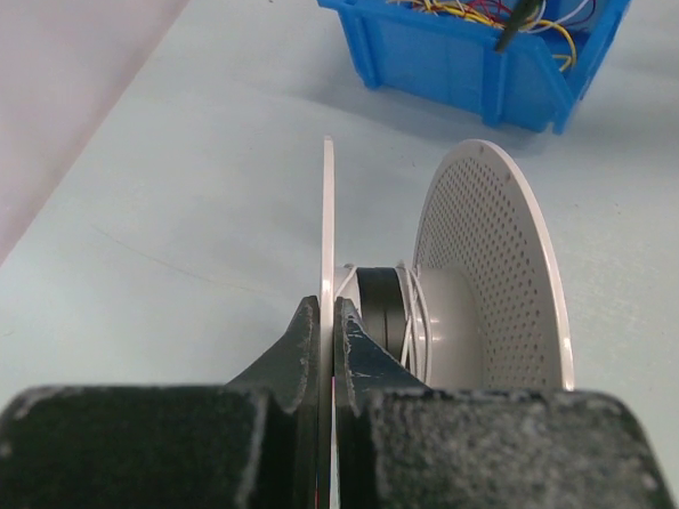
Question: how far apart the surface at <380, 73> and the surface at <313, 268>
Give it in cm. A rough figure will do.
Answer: 22 cm.

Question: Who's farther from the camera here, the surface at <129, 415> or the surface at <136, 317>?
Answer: The surface at <136, 317>.

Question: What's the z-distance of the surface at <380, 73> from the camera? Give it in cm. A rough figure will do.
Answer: 47 cm.

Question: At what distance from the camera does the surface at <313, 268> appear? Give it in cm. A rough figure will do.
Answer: 42 cm.

